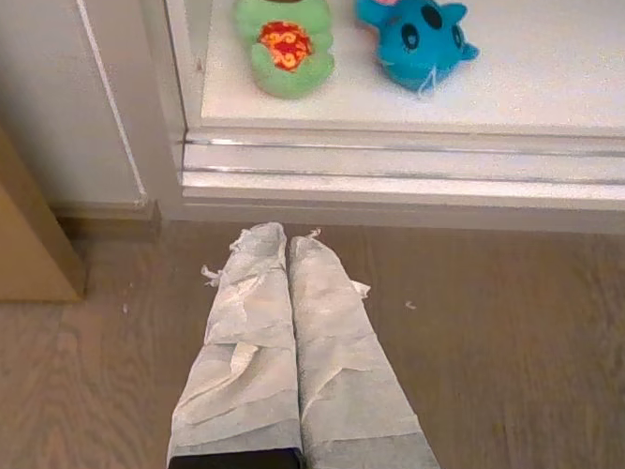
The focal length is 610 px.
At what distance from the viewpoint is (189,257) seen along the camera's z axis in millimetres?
772

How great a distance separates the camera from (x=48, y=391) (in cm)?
67.3

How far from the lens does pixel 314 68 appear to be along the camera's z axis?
30.42 inches

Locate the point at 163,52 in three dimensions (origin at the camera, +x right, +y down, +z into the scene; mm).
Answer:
(-148, -179, 597)

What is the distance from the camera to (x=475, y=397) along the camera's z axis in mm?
721

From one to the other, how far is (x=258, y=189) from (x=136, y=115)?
0.20 meters

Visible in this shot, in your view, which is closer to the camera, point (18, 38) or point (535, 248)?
point (18, 38)

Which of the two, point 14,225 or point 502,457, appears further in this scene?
point 502,457

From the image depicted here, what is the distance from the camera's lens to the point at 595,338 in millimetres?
769

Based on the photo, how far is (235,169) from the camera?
761mm

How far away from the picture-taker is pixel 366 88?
2.692ft

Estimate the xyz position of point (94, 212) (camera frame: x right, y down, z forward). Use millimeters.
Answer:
(-271, -28, 726)

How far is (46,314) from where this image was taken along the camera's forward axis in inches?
28.11

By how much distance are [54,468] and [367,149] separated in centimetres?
53.4

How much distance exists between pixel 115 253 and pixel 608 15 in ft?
2.44

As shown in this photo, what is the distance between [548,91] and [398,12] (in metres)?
0.23

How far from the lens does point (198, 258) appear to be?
0.77 metres

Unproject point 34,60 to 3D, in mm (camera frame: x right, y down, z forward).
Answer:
(-243, -153, 511)

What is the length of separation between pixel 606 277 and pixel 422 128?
0.29 m

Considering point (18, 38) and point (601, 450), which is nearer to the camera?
point (18, 38)

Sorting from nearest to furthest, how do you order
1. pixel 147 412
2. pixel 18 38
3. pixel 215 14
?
1. pixel 18 38
2. pixel 147 412
3. pixel 215 14

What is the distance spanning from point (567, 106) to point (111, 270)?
0.62 metres

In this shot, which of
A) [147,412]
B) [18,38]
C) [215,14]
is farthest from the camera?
[215,14]
